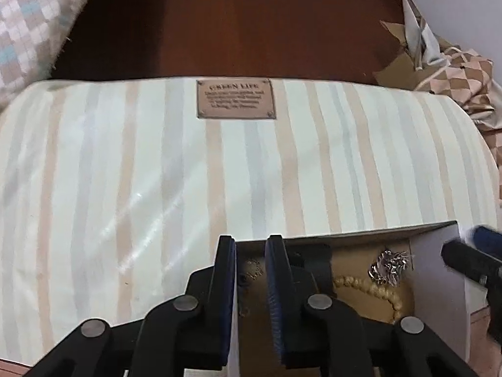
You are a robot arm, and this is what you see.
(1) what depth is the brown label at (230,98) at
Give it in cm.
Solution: About 28.4 cm.
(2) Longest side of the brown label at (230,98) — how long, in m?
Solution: About 0.074 m.
